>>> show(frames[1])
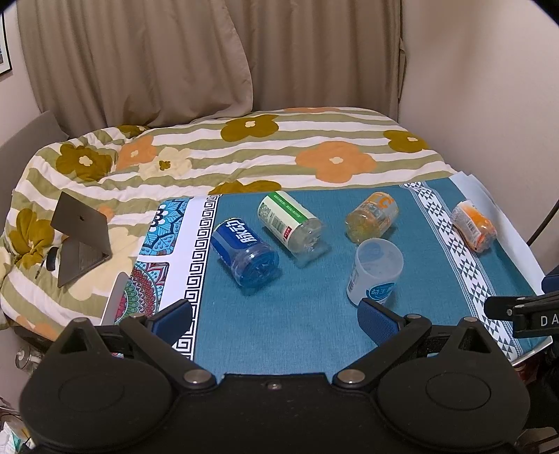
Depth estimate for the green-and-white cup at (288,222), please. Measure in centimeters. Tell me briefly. It's roughly 35.8 cm from the lens.
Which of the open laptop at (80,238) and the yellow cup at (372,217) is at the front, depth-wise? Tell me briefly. Closer: the yellow cup
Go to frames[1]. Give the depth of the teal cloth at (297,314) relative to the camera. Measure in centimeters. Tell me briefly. 32.7 cm from the camera.
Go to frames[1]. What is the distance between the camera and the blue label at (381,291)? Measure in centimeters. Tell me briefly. Looks like 28.2 cm.
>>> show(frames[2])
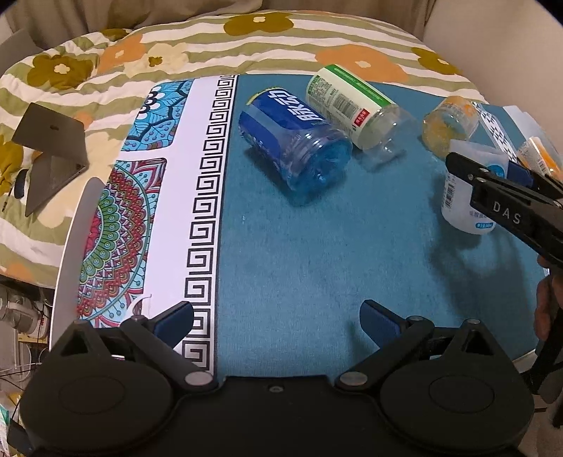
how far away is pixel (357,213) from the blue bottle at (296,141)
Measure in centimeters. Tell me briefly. Approximately 8.6 cm.
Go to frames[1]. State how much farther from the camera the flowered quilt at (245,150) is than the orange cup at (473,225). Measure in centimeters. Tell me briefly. The gap is 64.3 cm.
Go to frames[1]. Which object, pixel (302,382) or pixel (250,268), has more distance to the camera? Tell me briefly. Pixel (250,268) is further away.
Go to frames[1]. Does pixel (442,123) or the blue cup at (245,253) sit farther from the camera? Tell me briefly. Pixel (442,123).
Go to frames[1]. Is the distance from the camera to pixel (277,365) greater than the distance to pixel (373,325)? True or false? true
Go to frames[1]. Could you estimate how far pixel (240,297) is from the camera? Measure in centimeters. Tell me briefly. That's 34.9 cm.
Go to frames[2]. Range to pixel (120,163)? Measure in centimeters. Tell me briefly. It's roughly 24.0 cm from the lens.
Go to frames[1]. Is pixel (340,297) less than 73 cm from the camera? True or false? true
